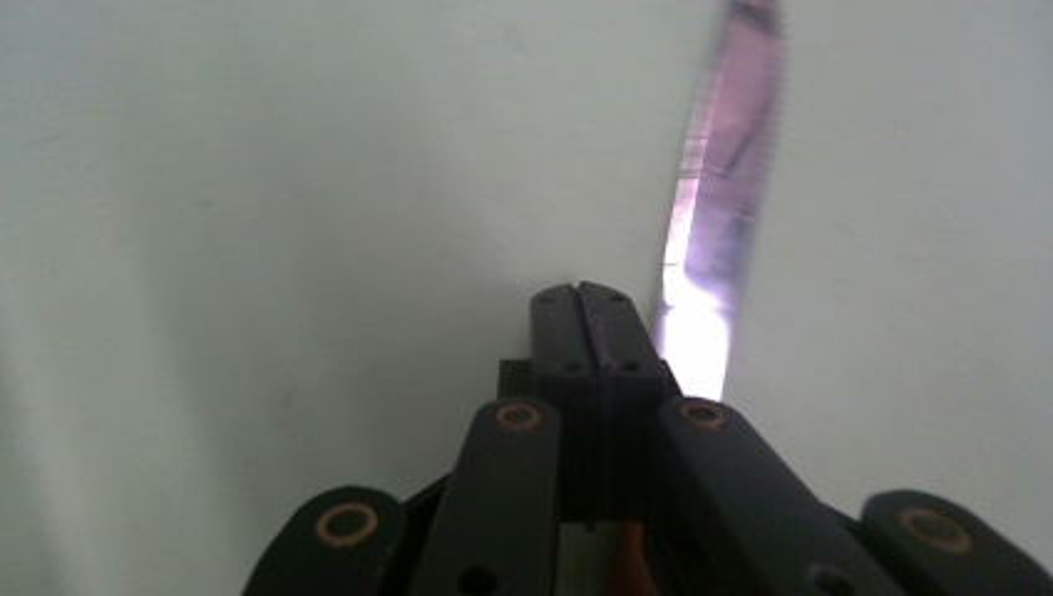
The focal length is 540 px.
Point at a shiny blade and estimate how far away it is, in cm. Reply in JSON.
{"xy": [714, 234], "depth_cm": 11.4}
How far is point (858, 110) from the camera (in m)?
0.114
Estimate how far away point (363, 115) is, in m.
0.121
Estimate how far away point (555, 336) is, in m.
0.083
